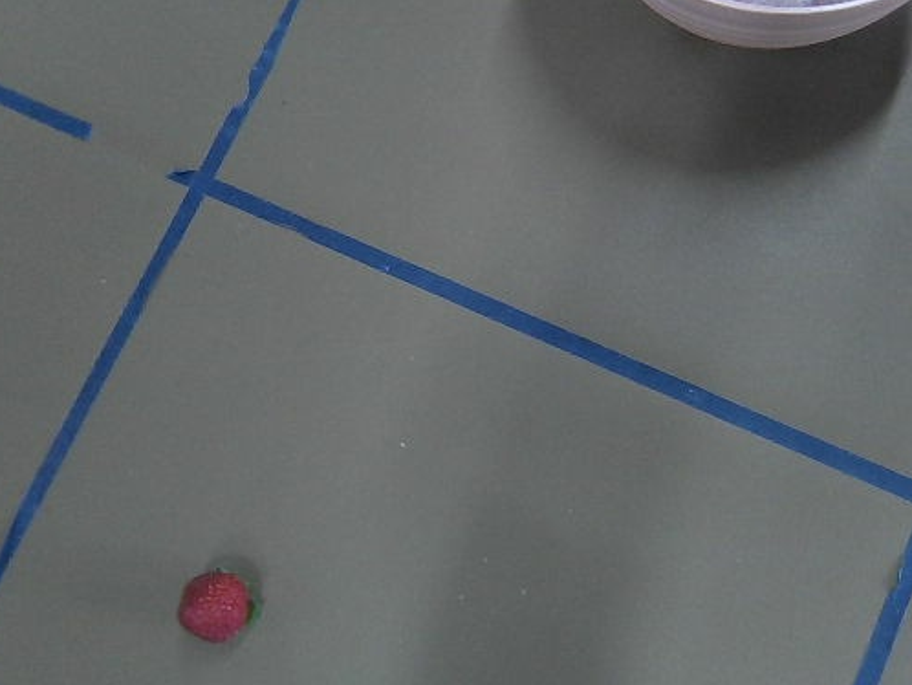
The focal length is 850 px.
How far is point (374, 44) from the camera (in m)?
0.455
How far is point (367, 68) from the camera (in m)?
0.453
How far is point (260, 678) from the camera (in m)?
0.402
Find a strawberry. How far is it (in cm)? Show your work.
Location: (217, 607)
Edge pixels: (190, 581), (239, 630)
Apparent span = √((239 − 190)² + (630 − 581)²) = 69 px
Actual span ≈ 3.2 cm
Distance from the camera = focal length × actual span ÷ apparent span = 850 × 3.2 ÷ 69 = 39.4 cm
